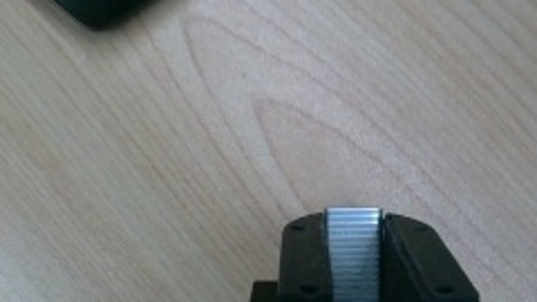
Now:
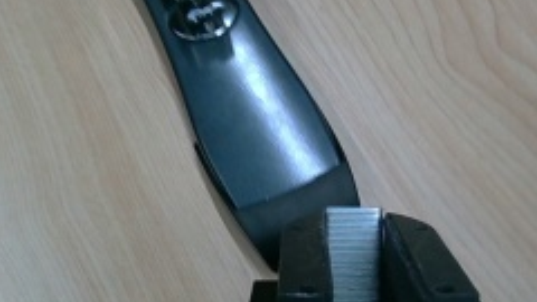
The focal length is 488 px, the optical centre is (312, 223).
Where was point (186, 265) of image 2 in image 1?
out of view
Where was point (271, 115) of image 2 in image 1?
out of view
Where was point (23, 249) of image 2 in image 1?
out of view
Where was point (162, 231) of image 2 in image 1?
out of view
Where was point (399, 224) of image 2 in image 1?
on the gripper
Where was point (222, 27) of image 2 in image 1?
out of view
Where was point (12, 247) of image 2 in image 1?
out of view
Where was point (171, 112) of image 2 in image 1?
out of view
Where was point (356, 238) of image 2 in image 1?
moved
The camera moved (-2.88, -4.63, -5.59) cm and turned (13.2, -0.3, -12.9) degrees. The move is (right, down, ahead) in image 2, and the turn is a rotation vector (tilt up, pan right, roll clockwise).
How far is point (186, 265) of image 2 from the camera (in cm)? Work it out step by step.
Match in image 1: out of view, so can't triangulate
Estimated depth ≈ 18.6 cm
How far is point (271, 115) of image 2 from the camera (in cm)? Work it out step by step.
Match in image 1: out of view, so can't triangulate
Estimated depth ≈ 18.7 cm
